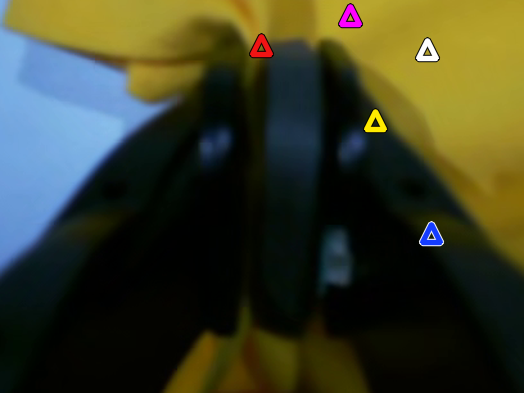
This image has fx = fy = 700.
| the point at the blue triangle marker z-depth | 0.08m. |
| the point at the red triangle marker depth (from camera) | 0.12m. |
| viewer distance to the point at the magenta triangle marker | 0.13m. |
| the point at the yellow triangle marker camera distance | 0.10m. |
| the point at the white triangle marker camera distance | 0.13m. |
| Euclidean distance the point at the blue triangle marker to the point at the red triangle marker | 0.05m. |
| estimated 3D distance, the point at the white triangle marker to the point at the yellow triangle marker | 0.04m. |
